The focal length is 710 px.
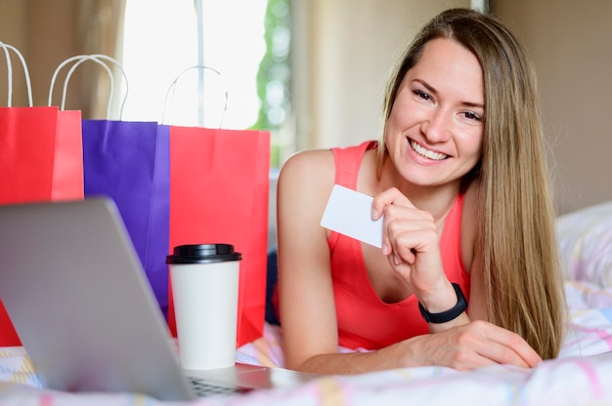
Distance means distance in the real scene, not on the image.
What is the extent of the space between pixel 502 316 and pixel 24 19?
2.00 meters

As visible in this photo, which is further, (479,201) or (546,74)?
(546,74)

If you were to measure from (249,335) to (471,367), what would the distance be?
23.4 inches

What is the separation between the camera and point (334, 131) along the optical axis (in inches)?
143

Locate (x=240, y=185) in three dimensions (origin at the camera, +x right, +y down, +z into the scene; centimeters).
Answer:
(-12, -3, 134)

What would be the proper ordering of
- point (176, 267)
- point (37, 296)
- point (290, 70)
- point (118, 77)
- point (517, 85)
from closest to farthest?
point (37, 296), point (176, 267), point (517, 85), point (118, 77), point (290, 70)

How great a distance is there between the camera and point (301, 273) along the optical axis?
124cm

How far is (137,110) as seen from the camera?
10.1ft

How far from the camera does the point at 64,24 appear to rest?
2.62 meters

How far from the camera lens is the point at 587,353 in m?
1.15

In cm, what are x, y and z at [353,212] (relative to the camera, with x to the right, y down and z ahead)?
(6, 1, 94)

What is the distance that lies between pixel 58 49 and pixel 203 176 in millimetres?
1545

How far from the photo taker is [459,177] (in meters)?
1.31

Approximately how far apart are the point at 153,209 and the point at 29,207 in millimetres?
688

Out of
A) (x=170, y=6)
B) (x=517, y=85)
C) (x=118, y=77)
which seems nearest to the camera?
(x=517, y=85)

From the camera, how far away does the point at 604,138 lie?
2021mm

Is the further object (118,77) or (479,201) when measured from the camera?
(118,77)

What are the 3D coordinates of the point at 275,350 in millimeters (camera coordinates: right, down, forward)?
(-58, 280, 1347)

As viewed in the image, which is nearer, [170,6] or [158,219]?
[158,219]

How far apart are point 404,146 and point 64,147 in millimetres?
562

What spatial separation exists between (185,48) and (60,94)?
78cm

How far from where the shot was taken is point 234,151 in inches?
52.6

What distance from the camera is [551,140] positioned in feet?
7.21
